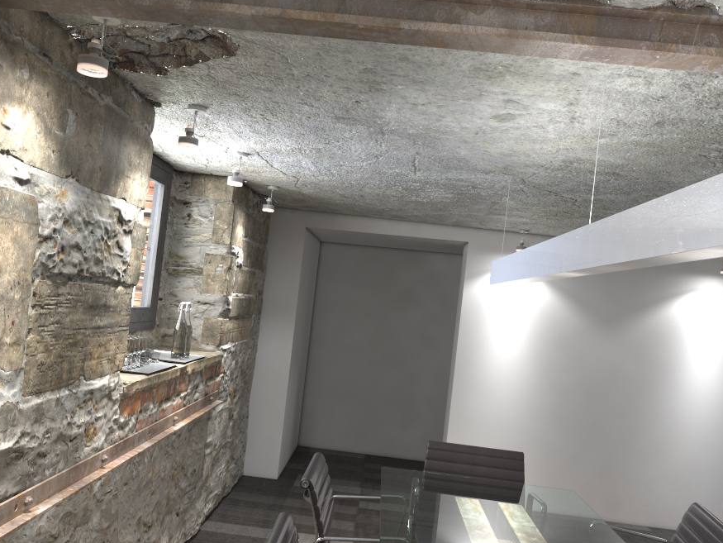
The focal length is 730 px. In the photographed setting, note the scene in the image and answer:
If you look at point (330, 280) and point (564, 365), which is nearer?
point (564, 365)

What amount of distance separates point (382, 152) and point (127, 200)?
3.80 ft

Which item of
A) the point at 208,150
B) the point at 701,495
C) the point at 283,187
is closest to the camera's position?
the point at 208,150

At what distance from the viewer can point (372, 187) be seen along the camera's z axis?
4.30 m

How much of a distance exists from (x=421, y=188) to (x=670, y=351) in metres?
2.79

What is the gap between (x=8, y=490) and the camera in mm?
1995

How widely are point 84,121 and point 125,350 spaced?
0.95m

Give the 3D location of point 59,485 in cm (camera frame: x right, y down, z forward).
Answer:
(-94, 66, 224)

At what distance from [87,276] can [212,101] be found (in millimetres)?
801

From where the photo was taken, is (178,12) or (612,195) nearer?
(178,12)

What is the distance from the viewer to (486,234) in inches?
228

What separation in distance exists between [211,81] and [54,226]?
28.5 inches

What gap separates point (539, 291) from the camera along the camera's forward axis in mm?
5754

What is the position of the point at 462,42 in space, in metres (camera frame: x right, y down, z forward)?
(0.22, -0.49, 1.59)

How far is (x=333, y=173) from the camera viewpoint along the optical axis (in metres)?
3.99

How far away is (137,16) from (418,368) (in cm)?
578

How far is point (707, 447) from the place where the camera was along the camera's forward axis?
566cm

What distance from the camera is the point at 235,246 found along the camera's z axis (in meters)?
4.60

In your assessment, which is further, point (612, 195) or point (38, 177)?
point (612, 195)

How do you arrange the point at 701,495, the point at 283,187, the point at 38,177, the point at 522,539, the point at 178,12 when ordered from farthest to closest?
1. the point at 701,495
2. the point at 283,187
3. the point at 522,539
4. the point at 38,177
5. the point at 178,12

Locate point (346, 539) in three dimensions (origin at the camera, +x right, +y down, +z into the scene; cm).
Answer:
(-5, 92, 251)

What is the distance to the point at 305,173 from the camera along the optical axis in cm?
406

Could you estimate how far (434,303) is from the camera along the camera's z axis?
713cm
